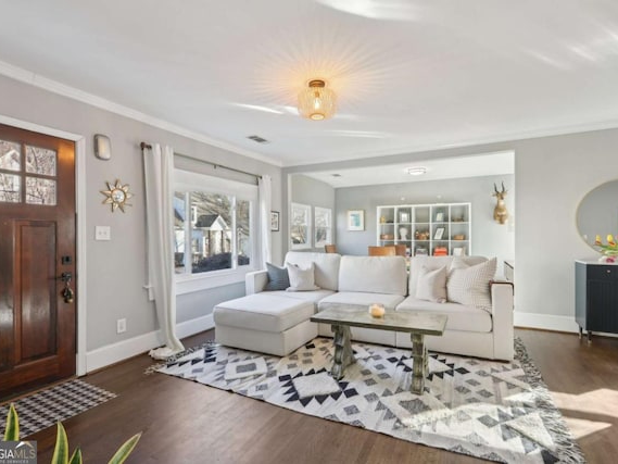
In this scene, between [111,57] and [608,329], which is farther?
[608,329]

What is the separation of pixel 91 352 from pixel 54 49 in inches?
92.9

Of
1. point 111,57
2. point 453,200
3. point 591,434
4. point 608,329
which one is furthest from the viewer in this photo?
point 453,200

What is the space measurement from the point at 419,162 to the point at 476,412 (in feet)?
10.9

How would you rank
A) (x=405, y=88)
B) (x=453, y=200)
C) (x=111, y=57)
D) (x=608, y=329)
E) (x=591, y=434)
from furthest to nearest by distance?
1. (x=453, y=200)
2. (x=608, y=329)
3. (x=405, y=88)
4. (x=111, y=57)
5. (x=591, y=434)

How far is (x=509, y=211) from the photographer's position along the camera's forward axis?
647 cm

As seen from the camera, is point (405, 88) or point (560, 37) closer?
point (560, 37)

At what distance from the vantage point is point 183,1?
69.1 inches

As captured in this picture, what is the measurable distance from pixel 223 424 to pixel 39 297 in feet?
5.87

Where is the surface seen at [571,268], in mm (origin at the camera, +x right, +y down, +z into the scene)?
(3046, 427, 3803)

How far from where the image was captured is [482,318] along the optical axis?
3.01 meters

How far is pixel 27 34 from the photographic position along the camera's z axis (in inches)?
81.0

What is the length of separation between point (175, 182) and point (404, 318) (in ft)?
9.36

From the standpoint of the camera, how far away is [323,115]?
2.62 meters

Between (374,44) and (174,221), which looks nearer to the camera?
(374,44)

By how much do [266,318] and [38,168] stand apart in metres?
2.21

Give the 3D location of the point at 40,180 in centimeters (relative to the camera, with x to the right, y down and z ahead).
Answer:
(-210, -40, 265)

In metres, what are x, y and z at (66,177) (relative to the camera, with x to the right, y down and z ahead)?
(-2.01, -0.45, 2.81)

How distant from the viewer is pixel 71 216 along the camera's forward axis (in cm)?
283

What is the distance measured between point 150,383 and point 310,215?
4.84 meters

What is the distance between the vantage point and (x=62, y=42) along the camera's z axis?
2147mm

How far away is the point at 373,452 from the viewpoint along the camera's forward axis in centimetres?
179

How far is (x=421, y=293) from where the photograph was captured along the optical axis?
11.4 ft
